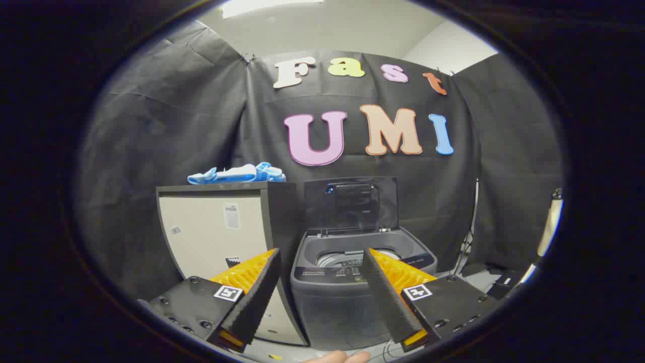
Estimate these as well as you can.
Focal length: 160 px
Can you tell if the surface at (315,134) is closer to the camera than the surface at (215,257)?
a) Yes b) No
b)
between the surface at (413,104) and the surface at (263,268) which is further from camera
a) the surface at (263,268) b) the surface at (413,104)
b)
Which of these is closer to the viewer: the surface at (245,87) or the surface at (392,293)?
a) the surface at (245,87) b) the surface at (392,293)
b)
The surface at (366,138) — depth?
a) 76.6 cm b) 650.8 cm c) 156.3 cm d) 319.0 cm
a)
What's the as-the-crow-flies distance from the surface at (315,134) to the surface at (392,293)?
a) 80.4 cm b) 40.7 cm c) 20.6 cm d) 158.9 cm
a)
